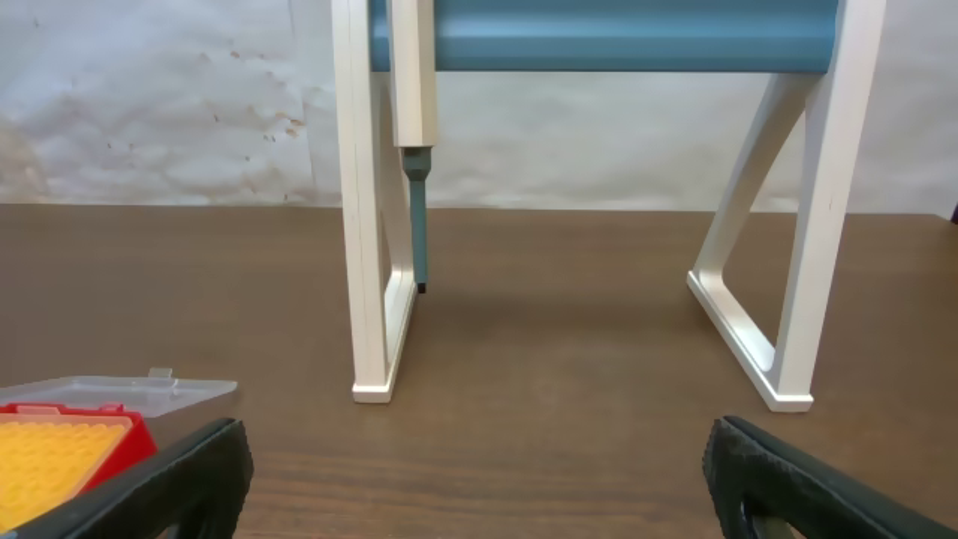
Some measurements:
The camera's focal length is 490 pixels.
- If the end effector travels 40 centimeters straight along where it's pointed, does it stop short of the pipette located at (415, 165)? True or false?
- False.
- Is the target, the pipette located at (415, 165), left or right of where the fingers are?
- Left.
